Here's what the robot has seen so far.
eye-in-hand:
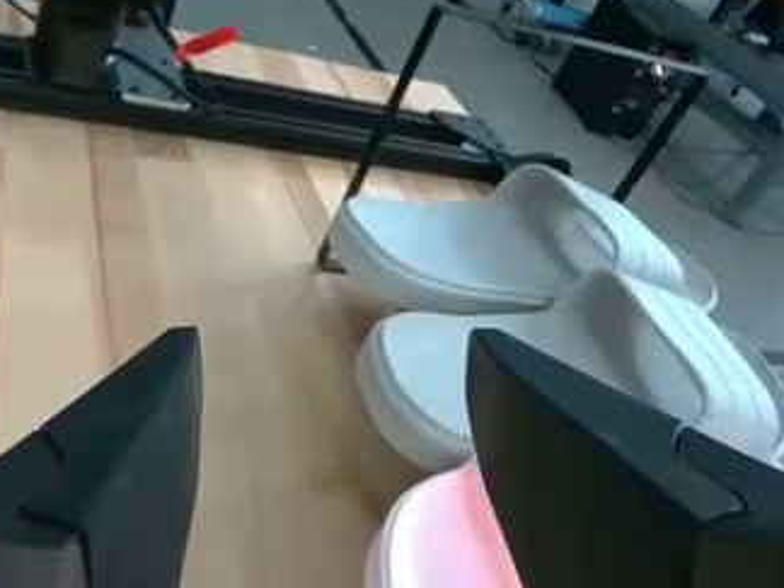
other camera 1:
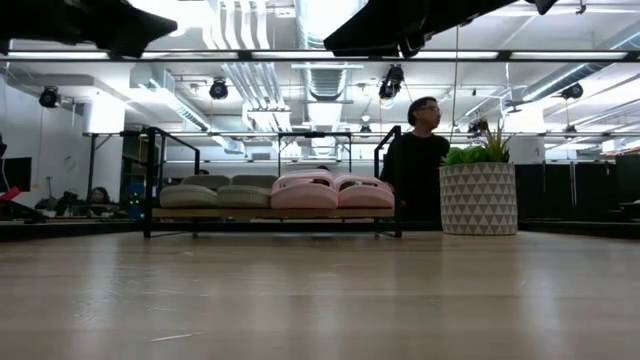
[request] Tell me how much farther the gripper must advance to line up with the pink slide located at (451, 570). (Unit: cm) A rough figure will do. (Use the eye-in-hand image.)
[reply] 12 centimeters.
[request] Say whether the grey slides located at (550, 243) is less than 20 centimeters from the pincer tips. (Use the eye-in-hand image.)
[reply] No.
